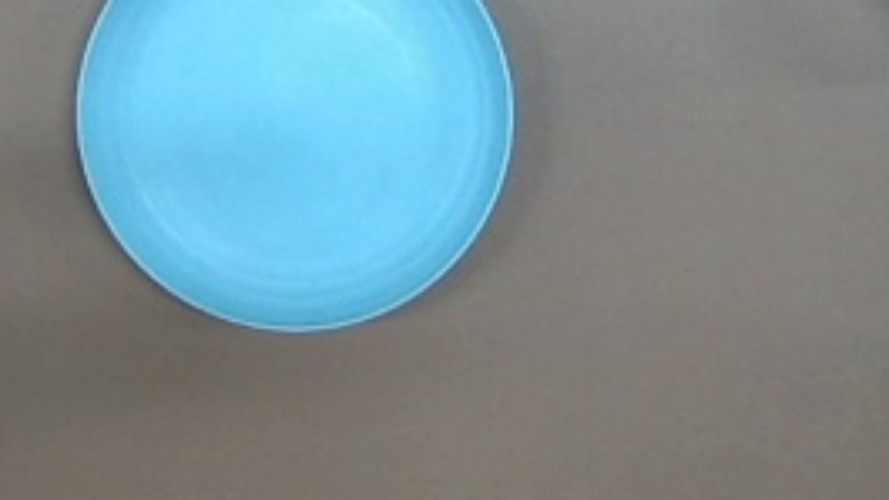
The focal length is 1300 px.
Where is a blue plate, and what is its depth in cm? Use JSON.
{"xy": [296, 115], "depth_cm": 61.5}
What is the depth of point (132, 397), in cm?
63.1
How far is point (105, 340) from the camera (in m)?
0.628
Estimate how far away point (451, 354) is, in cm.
62.8
